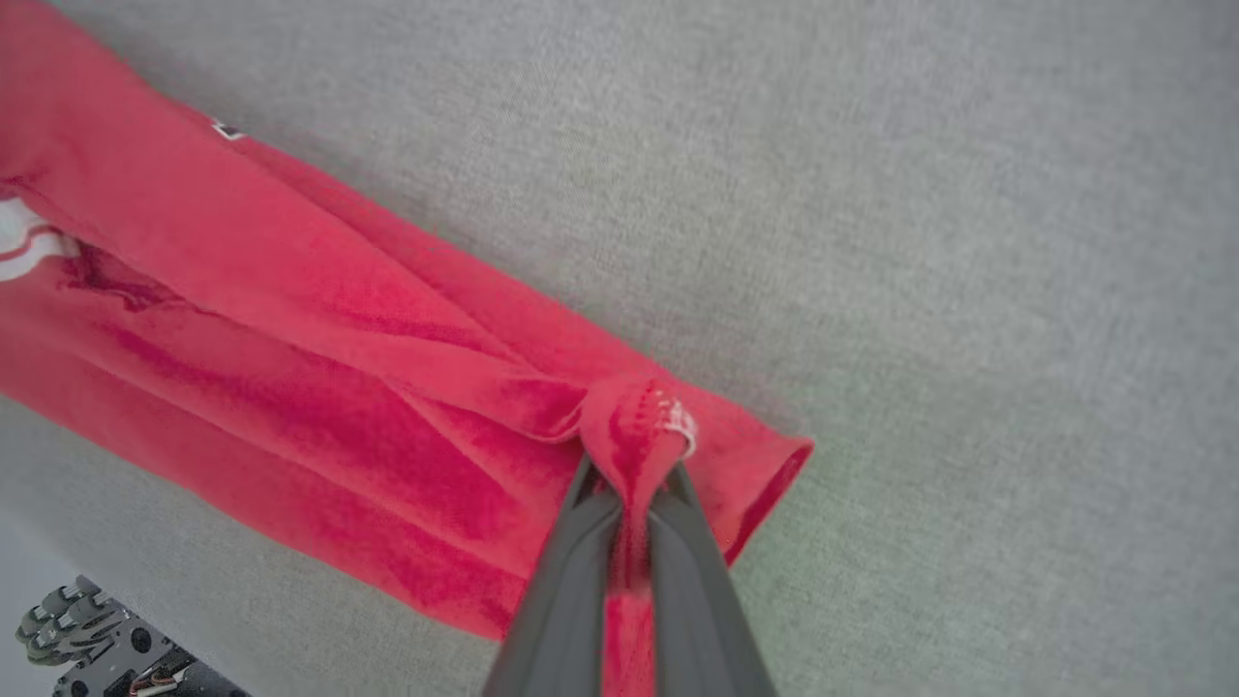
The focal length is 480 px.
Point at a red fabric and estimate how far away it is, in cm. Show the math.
Position in the image: (268, 342)
Edges: (238, 518), (406, 224)
Apparent span = sqrt((406 - 238)^2 + (518 - 224)^2) = 339 px
Physical span: about 12.4 cm
Depth = focal length * physical span / apparent span = 480 * 12.4 / 339 = 17.6 cm
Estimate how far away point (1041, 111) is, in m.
0.15
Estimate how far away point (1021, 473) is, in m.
0.14
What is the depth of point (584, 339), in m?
0.15
